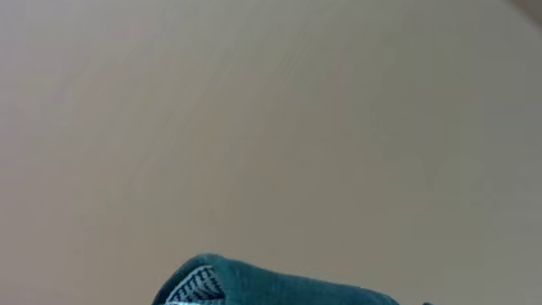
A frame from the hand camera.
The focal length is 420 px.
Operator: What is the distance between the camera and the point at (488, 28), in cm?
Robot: Around 41.6cm.
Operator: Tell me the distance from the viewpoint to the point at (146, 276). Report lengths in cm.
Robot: Around 50.8cm.
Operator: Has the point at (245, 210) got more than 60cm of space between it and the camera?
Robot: No.
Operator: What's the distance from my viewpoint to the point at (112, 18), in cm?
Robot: Around 42.4cm.
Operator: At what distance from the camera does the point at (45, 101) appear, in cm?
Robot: Around 44.8cm.
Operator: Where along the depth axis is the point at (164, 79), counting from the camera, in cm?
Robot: Around 43.9cm.
